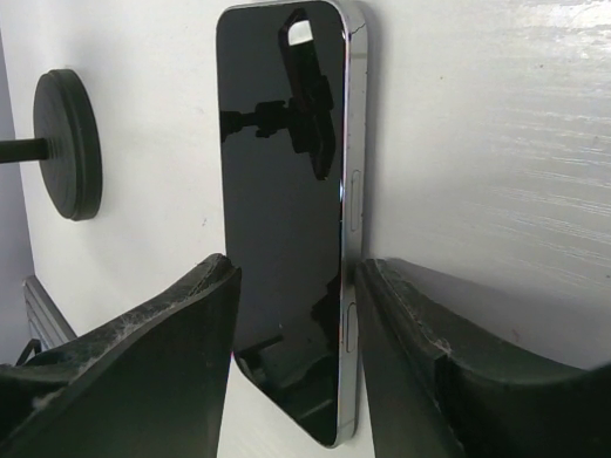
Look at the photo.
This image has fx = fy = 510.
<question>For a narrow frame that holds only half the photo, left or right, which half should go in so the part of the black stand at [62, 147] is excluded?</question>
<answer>Right</answer>
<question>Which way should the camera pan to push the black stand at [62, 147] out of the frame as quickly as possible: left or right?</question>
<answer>Right</answer>
